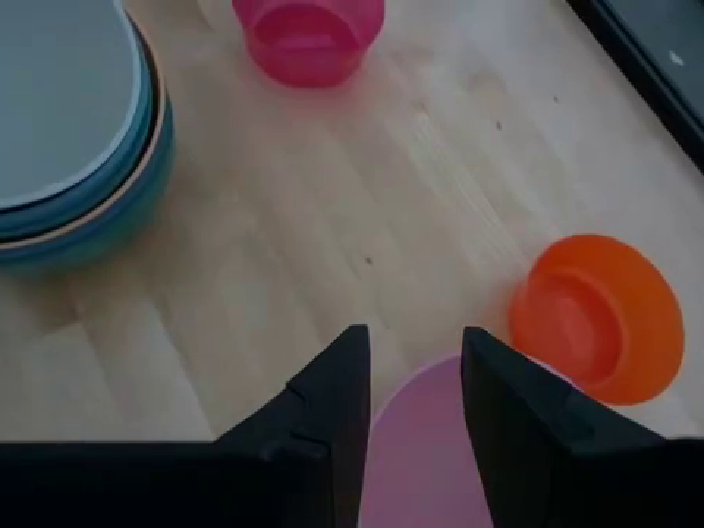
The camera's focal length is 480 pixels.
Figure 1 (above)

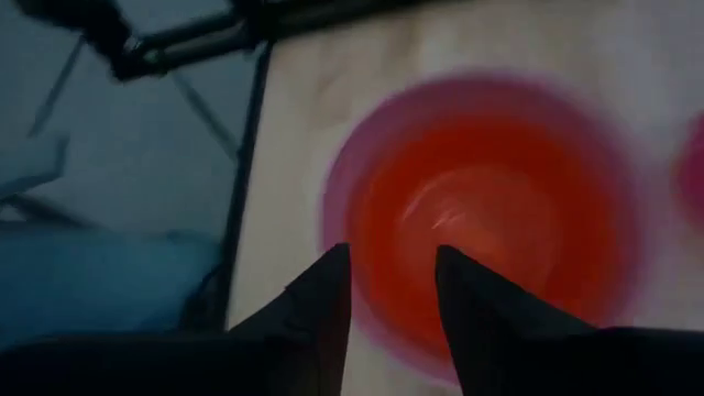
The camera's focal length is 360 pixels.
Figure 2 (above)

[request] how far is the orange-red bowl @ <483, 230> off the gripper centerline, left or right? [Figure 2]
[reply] Right by 2.6 inches.
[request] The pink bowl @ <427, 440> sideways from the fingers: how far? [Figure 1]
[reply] Right by 1.1 inches.
